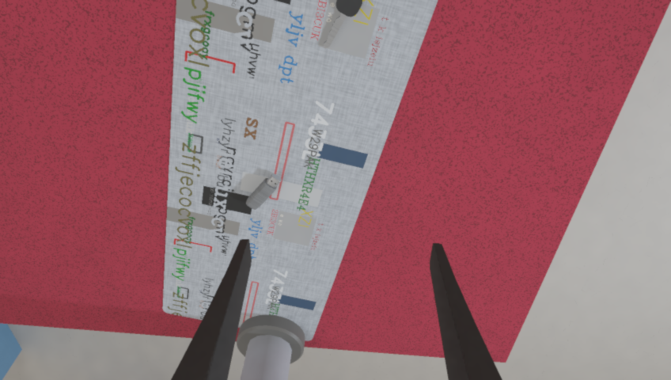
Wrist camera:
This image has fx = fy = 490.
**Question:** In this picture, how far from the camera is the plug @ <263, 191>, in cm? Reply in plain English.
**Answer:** The z-distance from the camera to the plug @ <263, 191> is 49.3cm.

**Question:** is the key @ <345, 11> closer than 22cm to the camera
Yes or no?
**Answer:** No.

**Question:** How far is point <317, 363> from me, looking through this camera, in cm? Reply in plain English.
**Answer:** The z-distance from the camera to point <317, 363> is 207.8cm.

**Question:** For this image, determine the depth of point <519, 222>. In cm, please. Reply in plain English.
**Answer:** In camera coordinates, point <519, 222> has a depth of 51.4cm.

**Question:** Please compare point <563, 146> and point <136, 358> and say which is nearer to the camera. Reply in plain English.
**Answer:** Weighing point <563, 146> against point <136, 358> for camera distance, the nearer is point <563, 146>.

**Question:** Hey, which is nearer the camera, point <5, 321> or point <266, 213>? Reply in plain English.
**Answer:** Of point <5, 321> and point <266, 213>, nearest the camera position is point <266, 213>.

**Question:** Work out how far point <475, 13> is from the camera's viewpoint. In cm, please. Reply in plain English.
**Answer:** In camera coordinates, point <475, 13> has a depth of 38.6cm.

